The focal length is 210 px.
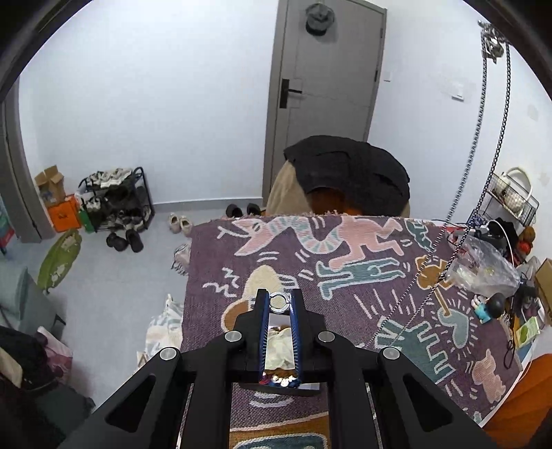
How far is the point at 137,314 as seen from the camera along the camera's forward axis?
101.8cm

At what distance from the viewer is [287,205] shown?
0.693 meters

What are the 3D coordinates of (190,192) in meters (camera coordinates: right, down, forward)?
(-0.759, -0.416, 1.701)

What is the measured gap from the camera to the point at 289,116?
142.4cm

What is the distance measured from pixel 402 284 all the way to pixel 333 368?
44.3 cm

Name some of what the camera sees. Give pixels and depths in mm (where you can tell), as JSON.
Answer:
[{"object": "silver ring", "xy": [278, 302]}, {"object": "patterned desk cloth", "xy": [345, 276], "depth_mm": 423}]

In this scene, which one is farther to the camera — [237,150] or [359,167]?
[237,150]

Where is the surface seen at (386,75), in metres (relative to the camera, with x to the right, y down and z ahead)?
(0.863, -1.314, 1.141)

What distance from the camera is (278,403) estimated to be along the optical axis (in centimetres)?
23.3

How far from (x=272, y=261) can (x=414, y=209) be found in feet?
3.969

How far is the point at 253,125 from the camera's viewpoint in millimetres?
1433

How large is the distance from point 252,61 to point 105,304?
1921 millimetres

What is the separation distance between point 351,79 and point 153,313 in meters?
2.156

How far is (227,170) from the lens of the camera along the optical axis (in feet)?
5.394

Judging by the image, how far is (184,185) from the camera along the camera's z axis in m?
1.644

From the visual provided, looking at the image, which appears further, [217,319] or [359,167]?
[359,167]

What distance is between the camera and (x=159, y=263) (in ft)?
4.376

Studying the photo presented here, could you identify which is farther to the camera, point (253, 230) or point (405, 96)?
point (405, 96)
